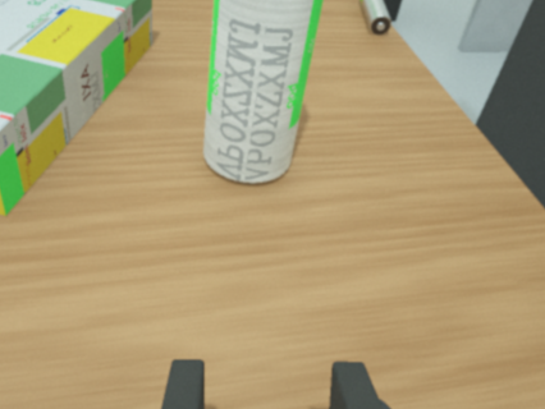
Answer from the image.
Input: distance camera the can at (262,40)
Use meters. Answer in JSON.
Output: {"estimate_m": 0.270}
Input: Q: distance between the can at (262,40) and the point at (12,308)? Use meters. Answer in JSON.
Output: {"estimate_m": 0.167}
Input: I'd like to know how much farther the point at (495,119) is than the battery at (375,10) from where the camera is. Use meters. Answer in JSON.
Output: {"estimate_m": 0.407}
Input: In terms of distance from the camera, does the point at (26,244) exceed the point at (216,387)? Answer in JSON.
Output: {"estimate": true}
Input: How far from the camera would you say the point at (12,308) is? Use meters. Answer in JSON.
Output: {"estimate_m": 0.250}
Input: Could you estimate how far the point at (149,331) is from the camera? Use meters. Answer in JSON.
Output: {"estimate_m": 0.251}
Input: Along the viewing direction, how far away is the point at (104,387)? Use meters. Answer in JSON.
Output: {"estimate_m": 0.229}
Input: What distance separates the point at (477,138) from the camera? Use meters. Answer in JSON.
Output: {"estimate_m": 0.403}
